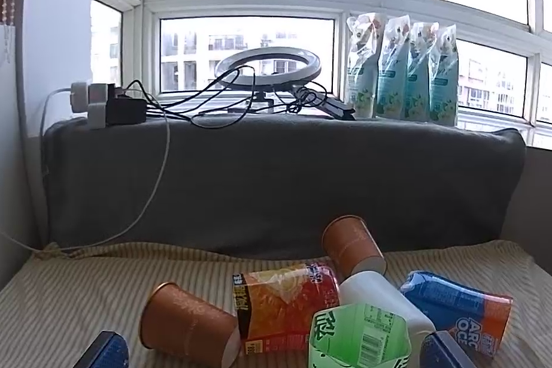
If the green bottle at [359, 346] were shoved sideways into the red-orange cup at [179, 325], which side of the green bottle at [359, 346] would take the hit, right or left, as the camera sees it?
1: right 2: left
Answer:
2
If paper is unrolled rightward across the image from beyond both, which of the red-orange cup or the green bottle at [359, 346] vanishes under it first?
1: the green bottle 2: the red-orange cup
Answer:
2
